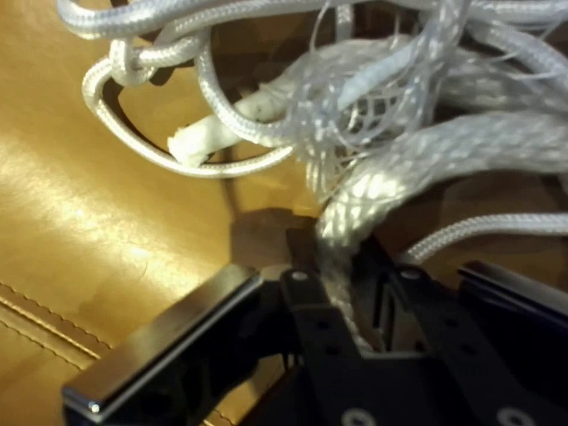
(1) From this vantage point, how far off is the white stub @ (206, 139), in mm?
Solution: It's 159 mm away.
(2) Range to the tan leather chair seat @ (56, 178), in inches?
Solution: 7.1 in, roughly.
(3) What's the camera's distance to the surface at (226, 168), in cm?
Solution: Approximately 16.4 cm.
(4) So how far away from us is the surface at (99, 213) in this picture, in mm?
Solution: It's 180 mm away.
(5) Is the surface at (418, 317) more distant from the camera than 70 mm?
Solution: yep
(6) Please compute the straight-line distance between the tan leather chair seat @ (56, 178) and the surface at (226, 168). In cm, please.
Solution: Looks like 7.8 cm.
